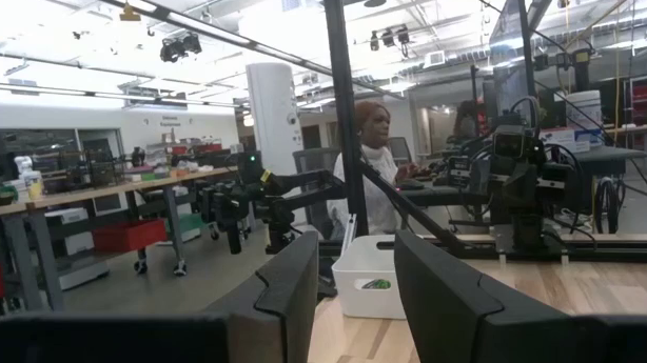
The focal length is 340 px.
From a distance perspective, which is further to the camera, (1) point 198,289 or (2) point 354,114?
(1) point 198,289

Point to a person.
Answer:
(376,161)

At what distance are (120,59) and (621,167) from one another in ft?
18.29

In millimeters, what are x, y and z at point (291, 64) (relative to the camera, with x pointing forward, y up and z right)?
(4956, 1683, -462)

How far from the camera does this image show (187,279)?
3228 millimetres

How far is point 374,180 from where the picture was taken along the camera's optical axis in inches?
31.86

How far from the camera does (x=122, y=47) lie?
15.093 feet

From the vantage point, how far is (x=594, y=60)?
1417 millimetres

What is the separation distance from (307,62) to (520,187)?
188.47 inches

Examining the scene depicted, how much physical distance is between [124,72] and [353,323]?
543.0 centimetres

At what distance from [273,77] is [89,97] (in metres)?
2.60

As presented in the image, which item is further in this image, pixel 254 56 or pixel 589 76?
pixel 254 56

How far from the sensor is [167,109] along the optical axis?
5.11 m

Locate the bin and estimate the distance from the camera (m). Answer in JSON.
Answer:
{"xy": [378, 278], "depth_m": 0.528}

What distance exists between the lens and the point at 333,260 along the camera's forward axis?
32.74 inches

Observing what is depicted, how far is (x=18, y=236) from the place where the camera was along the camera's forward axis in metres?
2.28

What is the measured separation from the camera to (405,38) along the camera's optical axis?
4851 millimetres

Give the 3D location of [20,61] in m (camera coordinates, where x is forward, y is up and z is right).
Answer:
(4.318, 1.514, -3.817)

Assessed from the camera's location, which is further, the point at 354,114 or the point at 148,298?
the point at 148,298
